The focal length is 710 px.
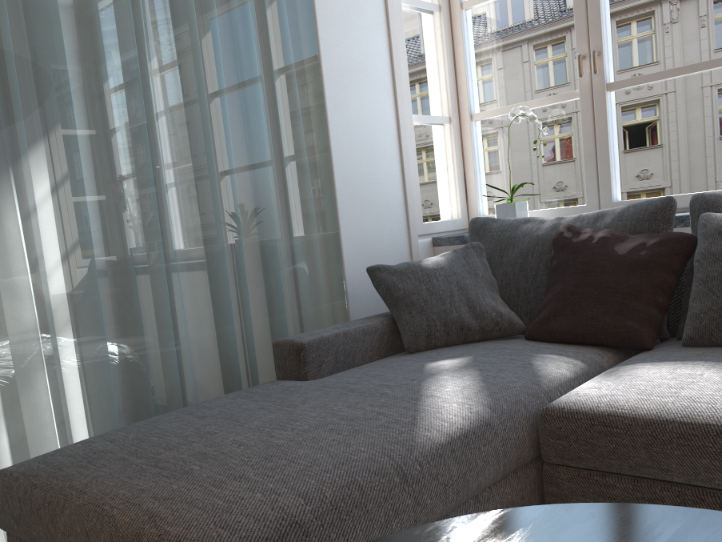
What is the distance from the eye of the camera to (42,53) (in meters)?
2.08

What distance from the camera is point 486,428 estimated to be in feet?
5.46

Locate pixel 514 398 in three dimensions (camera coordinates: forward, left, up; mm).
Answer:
(1817, -397, -329)

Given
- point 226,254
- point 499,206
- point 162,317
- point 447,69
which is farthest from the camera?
point 447,69

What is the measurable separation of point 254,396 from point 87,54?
3.78ft

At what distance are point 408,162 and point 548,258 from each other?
939mm

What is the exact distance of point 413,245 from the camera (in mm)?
3298

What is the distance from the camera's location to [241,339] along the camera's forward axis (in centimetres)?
255

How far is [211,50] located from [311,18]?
0.54 metres

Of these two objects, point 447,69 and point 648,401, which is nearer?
point 648,401

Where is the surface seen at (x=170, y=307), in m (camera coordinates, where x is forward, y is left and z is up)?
(2.34, 0.63, -0.12)

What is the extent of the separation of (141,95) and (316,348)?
989 mm

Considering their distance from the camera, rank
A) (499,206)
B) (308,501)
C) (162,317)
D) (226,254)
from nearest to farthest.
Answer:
(308,501)
(162,317)
(226,254)
(499,206)

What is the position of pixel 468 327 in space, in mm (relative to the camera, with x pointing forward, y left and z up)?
(2516, -381, -200)

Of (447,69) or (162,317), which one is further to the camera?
(447,69)

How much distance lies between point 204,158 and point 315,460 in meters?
1.37

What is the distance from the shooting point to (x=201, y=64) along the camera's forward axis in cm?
248

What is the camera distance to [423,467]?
147 centimetres

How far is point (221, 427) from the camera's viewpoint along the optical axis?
68.9 inches

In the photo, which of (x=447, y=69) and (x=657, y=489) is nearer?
(x=657, y=489)

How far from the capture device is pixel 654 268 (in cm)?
226

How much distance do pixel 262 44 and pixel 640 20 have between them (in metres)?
61.2

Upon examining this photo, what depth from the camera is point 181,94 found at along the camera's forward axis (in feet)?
7.93
